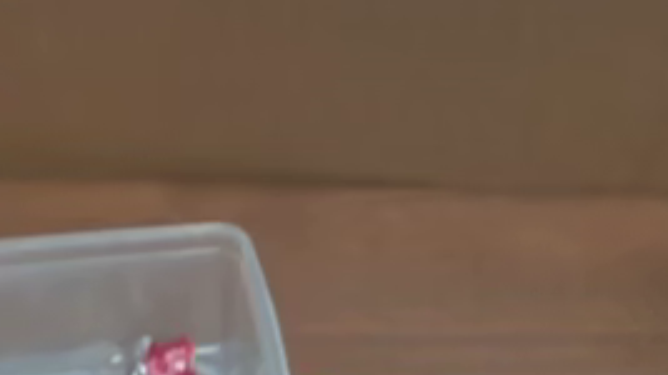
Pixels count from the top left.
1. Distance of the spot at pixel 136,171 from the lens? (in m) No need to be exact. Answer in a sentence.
From the lens, the spot at pixel 136,171 is about 0.67 metres away.
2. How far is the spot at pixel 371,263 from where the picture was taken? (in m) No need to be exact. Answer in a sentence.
Along the camera's viewing axis, the spot at pixel 371,263 is 0.62 metres out.
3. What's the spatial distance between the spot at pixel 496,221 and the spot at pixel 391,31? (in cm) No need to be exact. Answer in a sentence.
The 3D distance between the spot at pixel 496,221 and the spot at pixel 391,31 comes to 18 centimetres.
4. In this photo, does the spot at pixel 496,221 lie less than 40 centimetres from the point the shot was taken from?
No
